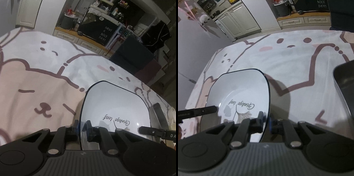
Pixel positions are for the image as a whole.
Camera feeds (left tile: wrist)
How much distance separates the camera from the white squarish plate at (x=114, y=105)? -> 19.6 centimeters
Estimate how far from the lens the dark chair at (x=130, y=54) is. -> 97.1 centimeters
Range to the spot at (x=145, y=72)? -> 183.2 centimeters
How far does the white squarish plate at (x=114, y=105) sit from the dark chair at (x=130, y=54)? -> 96.1 centimeters
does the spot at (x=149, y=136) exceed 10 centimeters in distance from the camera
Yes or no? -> Yes
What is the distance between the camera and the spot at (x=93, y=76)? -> 30.8 centimeters
